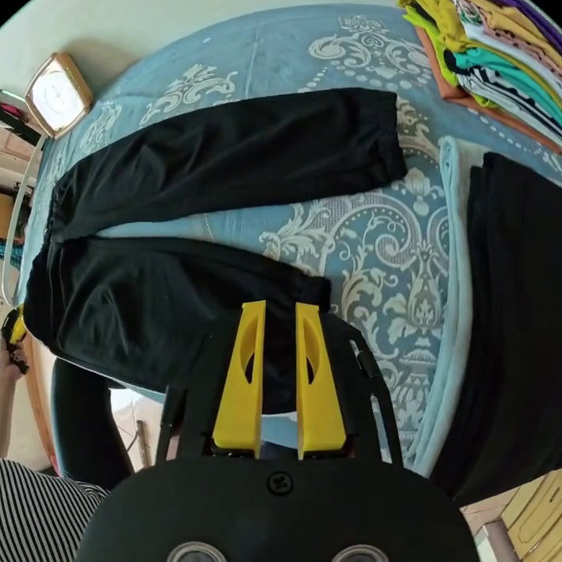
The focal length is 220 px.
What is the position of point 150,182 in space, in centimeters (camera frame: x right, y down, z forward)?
(-20.9, -16.6, 31.0)

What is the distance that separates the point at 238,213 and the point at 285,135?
11.6 cm

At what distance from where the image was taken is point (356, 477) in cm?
3.9

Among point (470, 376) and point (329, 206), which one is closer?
point (470, 376)

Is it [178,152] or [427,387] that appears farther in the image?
[178,152]

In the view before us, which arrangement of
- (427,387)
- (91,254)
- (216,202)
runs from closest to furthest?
(427,387), (216,202), (91,254)

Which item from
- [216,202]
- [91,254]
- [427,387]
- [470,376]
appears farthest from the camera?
[91,254]

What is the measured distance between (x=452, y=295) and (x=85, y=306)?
1.755 ft

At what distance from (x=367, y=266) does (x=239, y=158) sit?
0.21 m

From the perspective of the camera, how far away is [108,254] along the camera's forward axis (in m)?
0.32

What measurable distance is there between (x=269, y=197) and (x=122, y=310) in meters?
0.27

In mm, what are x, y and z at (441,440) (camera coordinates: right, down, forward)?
(139, 130, 125)

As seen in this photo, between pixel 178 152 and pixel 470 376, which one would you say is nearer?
pixel 470 376

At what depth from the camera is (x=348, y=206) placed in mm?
226

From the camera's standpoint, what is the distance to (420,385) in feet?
0.59

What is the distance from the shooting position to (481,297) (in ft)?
0.41

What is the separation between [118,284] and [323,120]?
37.2 cm

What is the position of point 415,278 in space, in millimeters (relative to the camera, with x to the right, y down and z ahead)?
(134, -6, 198)

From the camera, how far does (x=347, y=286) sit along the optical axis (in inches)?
8.48

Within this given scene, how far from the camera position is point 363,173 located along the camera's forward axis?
211mm

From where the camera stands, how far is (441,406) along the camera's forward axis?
0.436 feet

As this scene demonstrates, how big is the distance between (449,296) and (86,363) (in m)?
0.55

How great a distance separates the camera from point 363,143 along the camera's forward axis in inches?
8.43
